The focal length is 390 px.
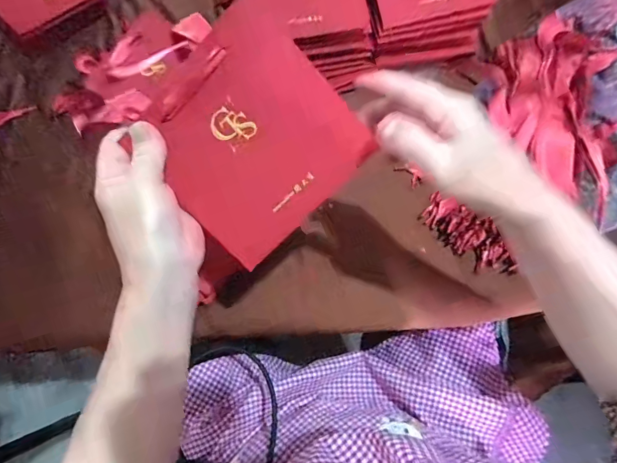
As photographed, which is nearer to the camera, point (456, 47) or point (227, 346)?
point (227, 346)

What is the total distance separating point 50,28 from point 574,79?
0.682 meters

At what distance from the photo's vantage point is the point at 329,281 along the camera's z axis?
47.1 centimetres

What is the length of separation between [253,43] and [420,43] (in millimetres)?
374

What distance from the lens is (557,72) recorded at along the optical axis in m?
0.495

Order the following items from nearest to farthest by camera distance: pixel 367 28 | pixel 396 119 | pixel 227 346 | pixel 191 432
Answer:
1. pixel 396 119
2. pixel 191 432
3. pixel 227 346
4. pixel 367 28

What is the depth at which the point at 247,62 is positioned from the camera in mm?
295

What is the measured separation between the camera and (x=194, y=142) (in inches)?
11.49

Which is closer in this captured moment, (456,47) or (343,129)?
(343,129)

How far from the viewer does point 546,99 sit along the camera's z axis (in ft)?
1.609

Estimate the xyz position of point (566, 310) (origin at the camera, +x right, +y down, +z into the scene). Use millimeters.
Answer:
(198, 63, 318)

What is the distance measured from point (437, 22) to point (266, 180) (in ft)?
1.350

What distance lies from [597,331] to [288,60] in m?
0.305

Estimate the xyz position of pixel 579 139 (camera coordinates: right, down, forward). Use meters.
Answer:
(0.298, -0.101, 0.468)

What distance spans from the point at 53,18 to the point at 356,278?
54.9 centimetres

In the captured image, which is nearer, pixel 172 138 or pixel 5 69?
pixel 172 138

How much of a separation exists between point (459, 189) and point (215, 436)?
35.6cm

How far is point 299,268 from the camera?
0.468 meters

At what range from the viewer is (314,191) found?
0.310 metres

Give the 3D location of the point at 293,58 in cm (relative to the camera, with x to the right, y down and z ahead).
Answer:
(-1.2, -12.6, 29.8)

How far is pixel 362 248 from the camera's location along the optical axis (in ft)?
1.546

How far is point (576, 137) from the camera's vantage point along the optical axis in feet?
1.544

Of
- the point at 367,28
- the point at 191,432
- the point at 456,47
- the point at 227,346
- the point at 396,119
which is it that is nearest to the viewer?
the point at 396,119
